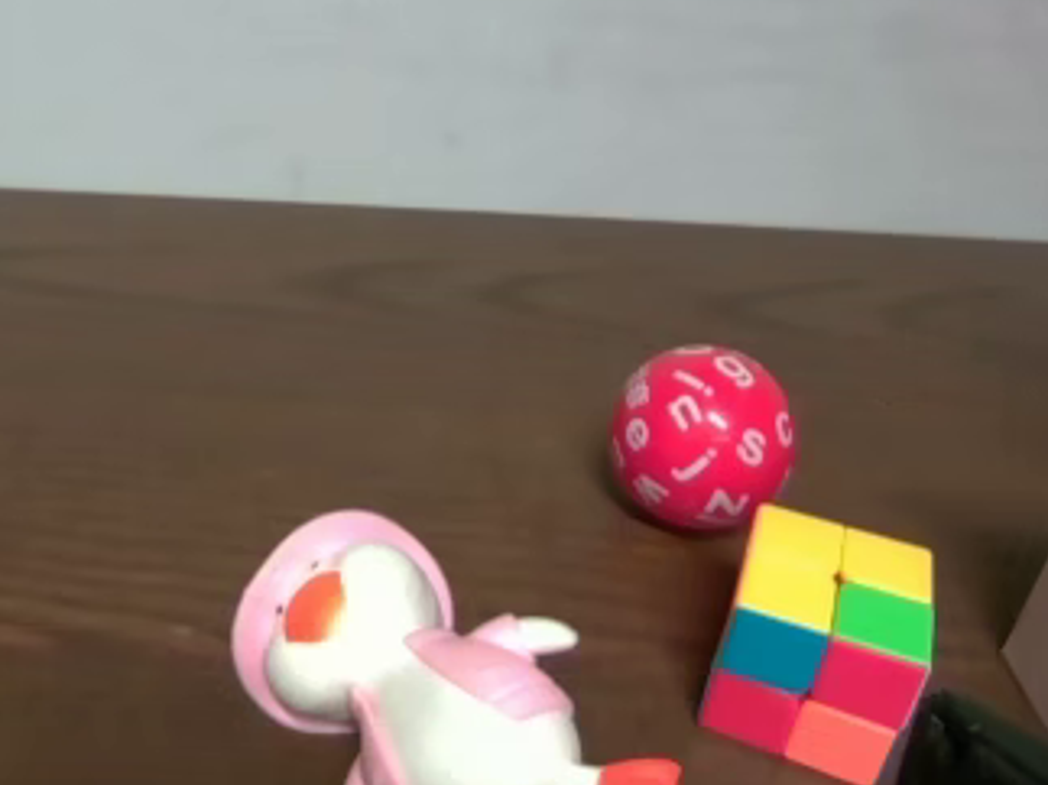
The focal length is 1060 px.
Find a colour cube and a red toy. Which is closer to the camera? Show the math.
Colour cube: at (816, 682), depth ≈ 27.8 cm
Red toy: at (702, 429), depth ≈ 34.5 cm
Comparison: 27.8 < 34.5
Closer: colour cube
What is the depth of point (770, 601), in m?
0.28
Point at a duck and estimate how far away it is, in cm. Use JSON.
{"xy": [472, 780], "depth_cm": 24.0}
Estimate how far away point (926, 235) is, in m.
0.61
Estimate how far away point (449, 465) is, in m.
0.41
